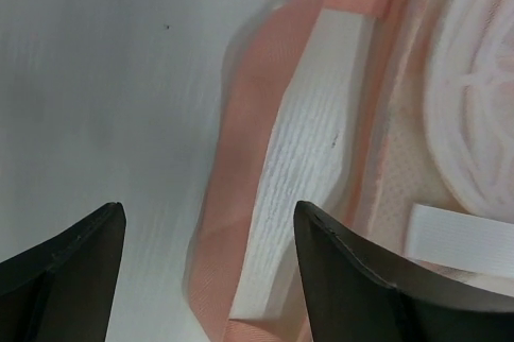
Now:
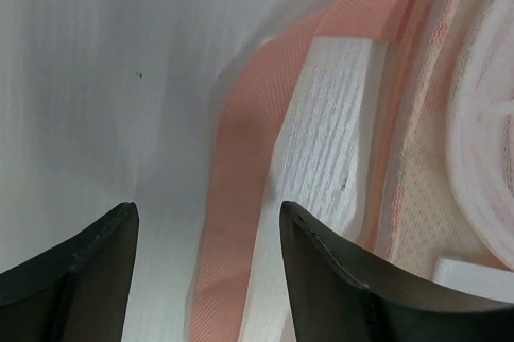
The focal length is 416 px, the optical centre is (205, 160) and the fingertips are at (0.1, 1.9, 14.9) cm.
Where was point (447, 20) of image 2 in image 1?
out of view
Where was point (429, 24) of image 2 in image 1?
[411, 2]
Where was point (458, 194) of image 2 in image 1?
[431, 145]
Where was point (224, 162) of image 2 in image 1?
[235, 115]
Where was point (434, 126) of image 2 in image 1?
[412, 89]
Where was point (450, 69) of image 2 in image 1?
[427, 39]
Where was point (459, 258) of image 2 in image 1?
[430, 205]
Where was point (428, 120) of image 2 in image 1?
[408, 83]
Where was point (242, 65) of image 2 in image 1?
[257, 25]
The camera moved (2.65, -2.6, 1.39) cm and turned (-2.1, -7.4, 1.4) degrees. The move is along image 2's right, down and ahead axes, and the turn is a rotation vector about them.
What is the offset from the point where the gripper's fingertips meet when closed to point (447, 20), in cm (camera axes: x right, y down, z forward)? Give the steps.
In image 1: out of view, so can't triangulate
Depth ≈ 13.3 cm
Right of the camera ≈ 7.9 cm
Down from the camera ≈ -4.5 cm
Offset = (right, down, depth) − fingertips = (7.9, -4.5, 13.3) − (0.1, 1.9, 14.9) = (7.8, -6.4, -1.6) cm
Is that point where the fingertips would close? no
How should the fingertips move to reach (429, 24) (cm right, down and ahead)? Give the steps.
In image 1: (411, 2)
Lens distortion: small
Without the rotation = (411, 2) rotated by (2.1, 7.4, -1.4) degrees = (482, -35)
Shift in y = -35 − 24 = -59 px
Pixels from centre = -35 − 160 = -195 px
Depth = (focal length × move down − pixels from centre × move ahead) / shift = (416 × (-2.6) − (-195) × 1.39) / (-59) = (-1081.6 − (-271.05)) / (-59) = -810.55 / (-59) = 13.7 cm
Right of the camera = (x − centre x) × depth / focal length = (429 − 205) × 13.7 / 416 = 7.4 cm
Down from the camera = (y − centre y) × depth / focal length = (24 − 160) × 13.7 / 416 = -4.5 cm
Offset = (right, down, depth) − fingertips = (7.4, -4.5, 13.7) − (0.1, 1.9, 14.9) = (7.3, -6.4, -1.2) cm
Is that point where the fingertips would close? no
